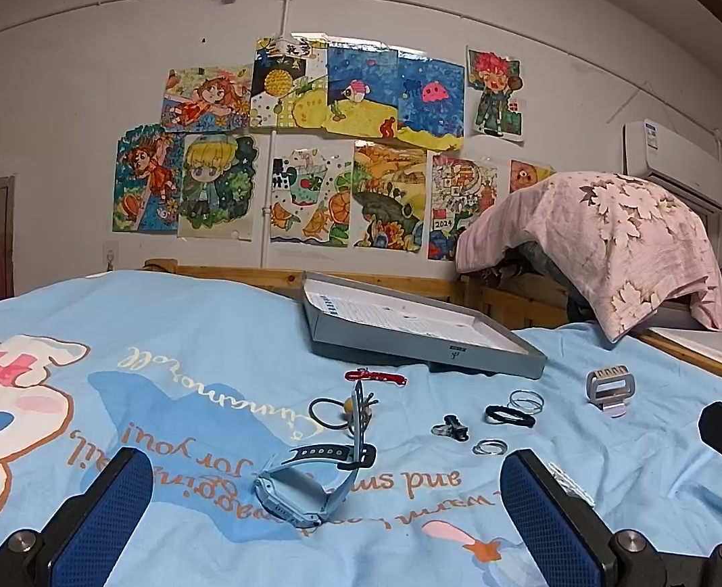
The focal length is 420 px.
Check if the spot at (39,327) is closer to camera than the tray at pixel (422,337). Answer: Yes.
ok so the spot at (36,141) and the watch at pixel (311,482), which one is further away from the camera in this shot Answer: The spot at (36,141).
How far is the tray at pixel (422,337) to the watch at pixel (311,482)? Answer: 27.5 cm.
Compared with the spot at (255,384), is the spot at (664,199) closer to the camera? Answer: No.
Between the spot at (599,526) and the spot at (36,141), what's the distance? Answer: 174.2 cm.
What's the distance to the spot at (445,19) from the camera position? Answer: 133.0 cm.
